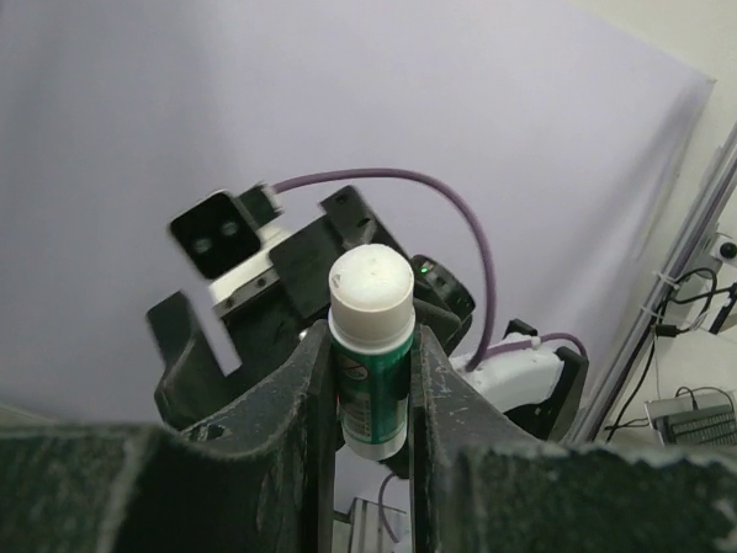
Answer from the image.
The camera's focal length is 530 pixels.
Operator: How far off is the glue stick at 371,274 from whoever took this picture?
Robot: 0.107 meters
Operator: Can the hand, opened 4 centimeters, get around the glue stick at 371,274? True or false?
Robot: true
